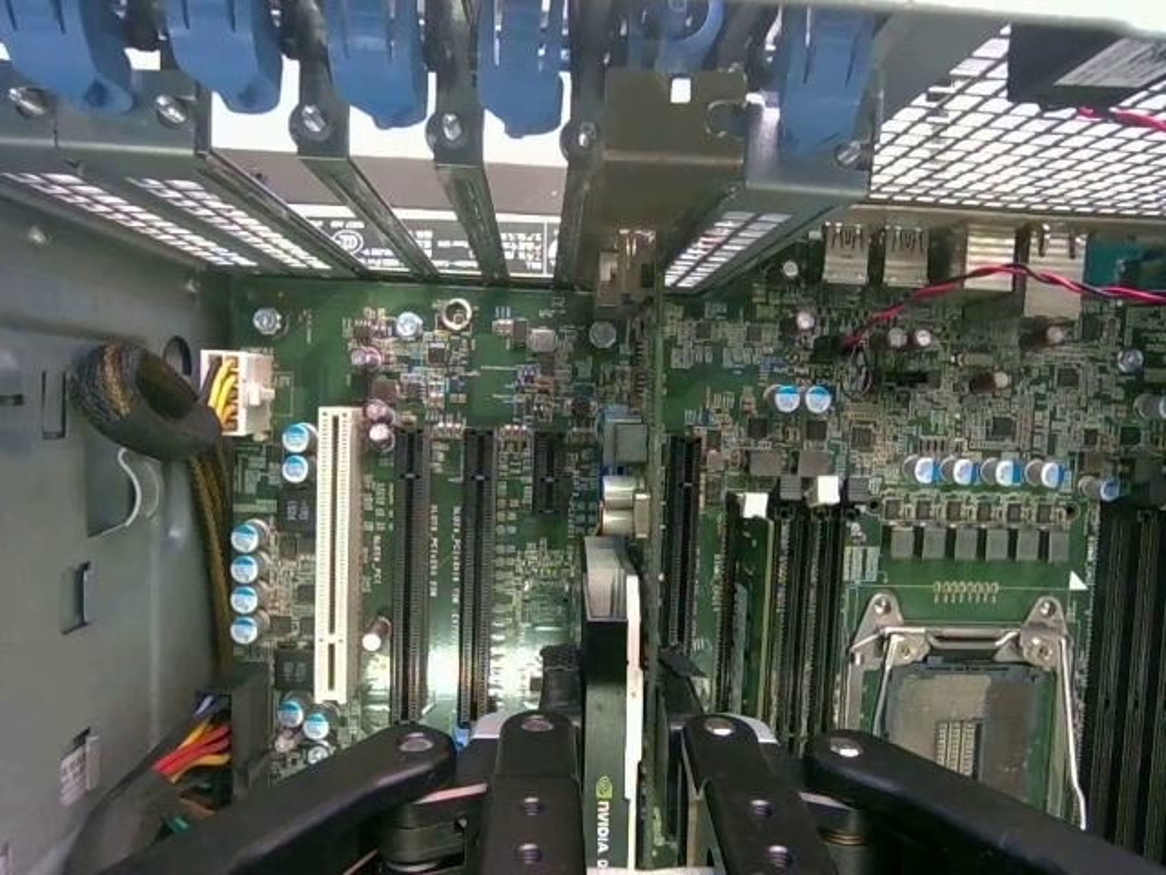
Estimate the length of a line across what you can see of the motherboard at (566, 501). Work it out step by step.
Real size ≈ 27.3 cm
Edges: (236, 483), (1098, 531)
Size in pixels = √((1098 − 236)² + (531 − 483)²) = 863 px
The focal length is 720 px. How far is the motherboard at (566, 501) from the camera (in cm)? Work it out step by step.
Depth = focal length × real size / size in pixels = 720 × 27.3 / 863 = 22.8 cm
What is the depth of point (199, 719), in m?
0.190
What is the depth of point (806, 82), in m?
0.097
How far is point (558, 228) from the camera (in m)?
0.152
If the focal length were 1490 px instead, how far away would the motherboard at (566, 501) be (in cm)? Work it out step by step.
Depth = focal length × real size / size in pixels = 1490 × 27.3 / 863 = 47.1 cm
